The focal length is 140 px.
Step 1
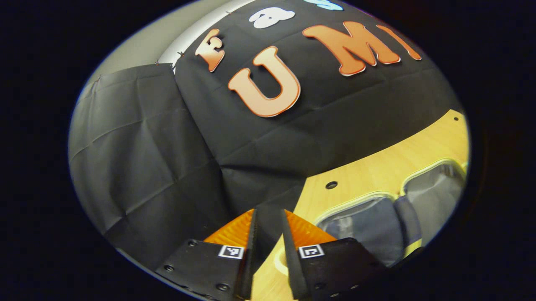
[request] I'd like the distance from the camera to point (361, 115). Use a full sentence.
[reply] Measured from the camera, point (361, 115) is 0.463 meters away.
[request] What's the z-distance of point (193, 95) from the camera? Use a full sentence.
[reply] Seen from the camera, point (193, 95) lies at a depth of 0.661 meters.
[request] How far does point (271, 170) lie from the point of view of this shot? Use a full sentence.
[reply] The photo places point (271, 170) at a depth of 0.706 meters.
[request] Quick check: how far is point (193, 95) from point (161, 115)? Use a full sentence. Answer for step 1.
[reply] The segment joining point (193, 95) and point (161, 115) has a length of 0.247 meters.
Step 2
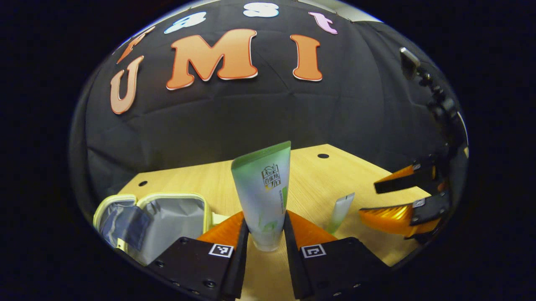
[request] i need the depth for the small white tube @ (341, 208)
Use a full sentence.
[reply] Seen from the camera, the small white tube @ (341, 208) lies at a depth of 0.159 meters.
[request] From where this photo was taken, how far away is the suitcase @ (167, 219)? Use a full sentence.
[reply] The suitcase @ (167, 219) appears at a camera distance of 0.242 meters.
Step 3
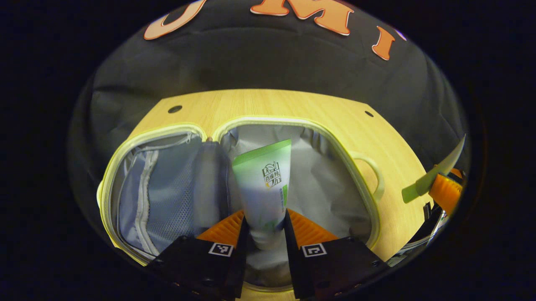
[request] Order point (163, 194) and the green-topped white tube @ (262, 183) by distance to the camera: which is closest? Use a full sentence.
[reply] In the depth comparison of point (163, 194) and the green-topped white tube @ (262, 183), the closer one is the green-topped white tube @ (262, 183).
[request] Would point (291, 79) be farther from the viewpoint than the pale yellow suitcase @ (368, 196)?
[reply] yep
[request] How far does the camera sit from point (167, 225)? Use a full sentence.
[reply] In camera coordinates, point (167, 225) has a depth of 0.118 meters.
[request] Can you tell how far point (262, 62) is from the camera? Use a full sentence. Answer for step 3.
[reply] Seen from the camera, point (262, 62) lies at a depth of 0.383 meters.
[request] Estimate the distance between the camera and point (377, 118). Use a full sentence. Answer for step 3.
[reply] The z-distance from the camera to point (377, 118) is 0.516 meters.
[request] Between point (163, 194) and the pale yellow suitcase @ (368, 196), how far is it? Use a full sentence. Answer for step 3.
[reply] Going straight from the pale yellow suitcase @ (368, 196) to point (163, 194) covers 0.319 meters.
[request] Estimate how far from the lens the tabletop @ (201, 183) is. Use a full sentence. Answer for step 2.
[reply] The depth at the tabletop @ (201, 183) is 0.443 meters.
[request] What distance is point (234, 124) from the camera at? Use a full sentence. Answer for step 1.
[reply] The distance between the lens and point (234, 124) is 0.665 meters.
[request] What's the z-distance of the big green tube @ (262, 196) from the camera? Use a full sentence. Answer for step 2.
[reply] The photo places the big green tube @ (262, 196) at a depth of 0.092 meters.
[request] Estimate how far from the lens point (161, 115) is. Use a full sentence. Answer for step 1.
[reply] The distance between the lens and point (161, 115) is 0.544 meters.
